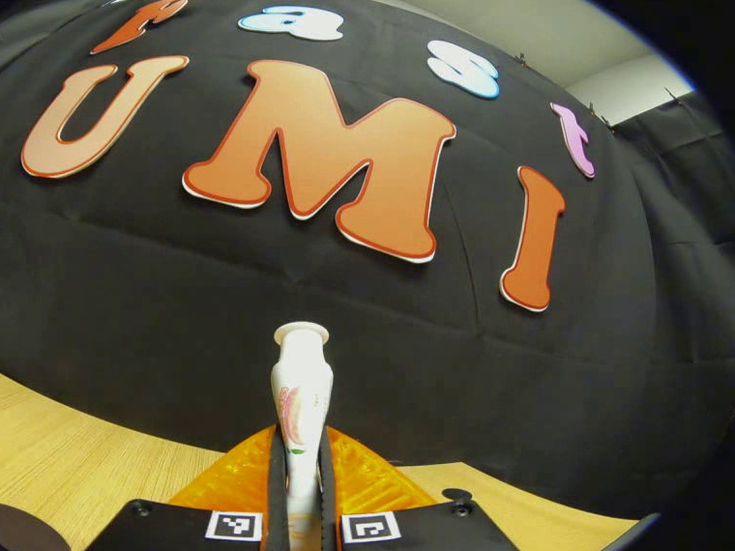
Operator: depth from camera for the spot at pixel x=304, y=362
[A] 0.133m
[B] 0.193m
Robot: [A] 0.133m
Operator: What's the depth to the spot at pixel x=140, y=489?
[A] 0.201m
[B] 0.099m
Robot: [A] 0.201m
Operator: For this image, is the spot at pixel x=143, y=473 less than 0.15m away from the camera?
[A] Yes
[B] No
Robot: [B] No
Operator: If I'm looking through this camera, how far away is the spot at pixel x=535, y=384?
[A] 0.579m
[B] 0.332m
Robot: [A] 0.579m
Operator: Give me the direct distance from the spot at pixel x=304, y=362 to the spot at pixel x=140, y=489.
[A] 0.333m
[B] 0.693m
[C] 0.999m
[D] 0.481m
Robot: [A] 0.333m
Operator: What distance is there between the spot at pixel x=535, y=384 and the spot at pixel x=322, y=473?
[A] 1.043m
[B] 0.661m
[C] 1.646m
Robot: [B] 0.661m
